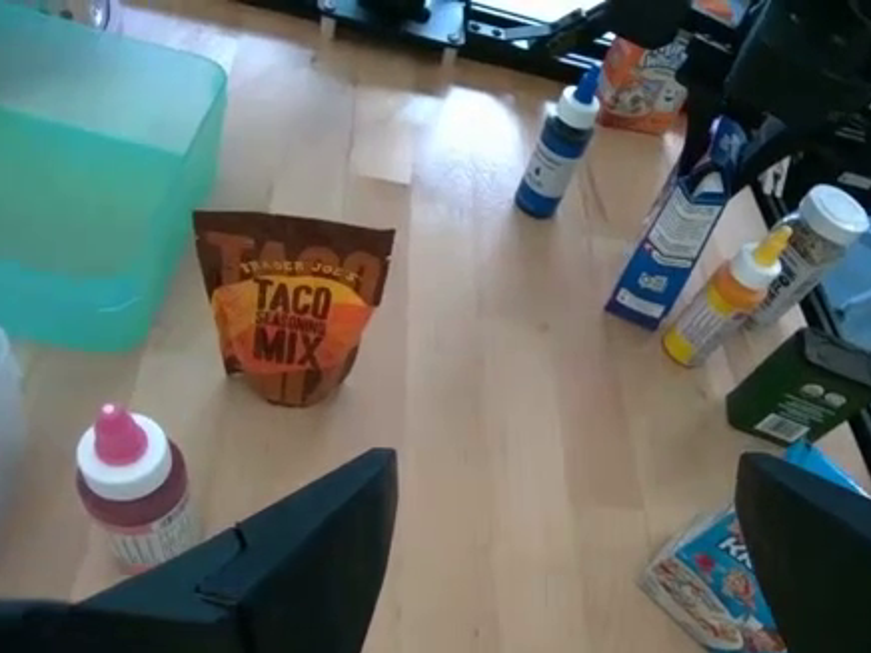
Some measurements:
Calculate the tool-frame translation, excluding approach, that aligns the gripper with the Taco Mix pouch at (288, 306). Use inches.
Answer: To center the Taco Mix pouch at (288, 306) on the tool axis, the gripper moves 4.4in to the left and 0.8in down.
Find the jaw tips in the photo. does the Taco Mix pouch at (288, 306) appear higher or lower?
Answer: The Taco Mix pouch at (288, 306) is higher in the photo.
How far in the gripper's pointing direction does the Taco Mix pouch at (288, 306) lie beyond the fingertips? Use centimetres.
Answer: About 19.2cm, forward only.
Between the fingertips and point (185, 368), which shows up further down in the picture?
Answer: The fingertips are further down in the picture.
